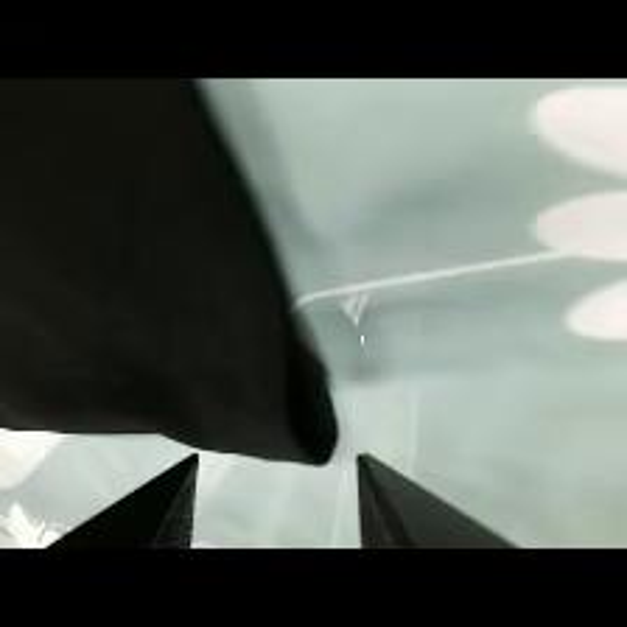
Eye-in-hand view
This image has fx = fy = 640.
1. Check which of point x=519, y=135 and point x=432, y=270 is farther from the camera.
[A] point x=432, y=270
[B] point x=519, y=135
[A] point x=432, y=270
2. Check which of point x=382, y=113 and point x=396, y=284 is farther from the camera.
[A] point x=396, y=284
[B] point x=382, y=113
[A] point x=396, y=284
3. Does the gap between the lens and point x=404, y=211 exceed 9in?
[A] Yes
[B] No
[B] No
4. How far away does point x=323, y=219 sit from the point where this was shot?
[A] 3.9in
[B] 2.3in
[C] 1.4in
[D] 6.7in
[D] 6.7in
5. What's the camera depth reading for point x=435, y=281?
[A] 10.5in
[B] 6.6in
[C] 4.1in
[B] 6.6in
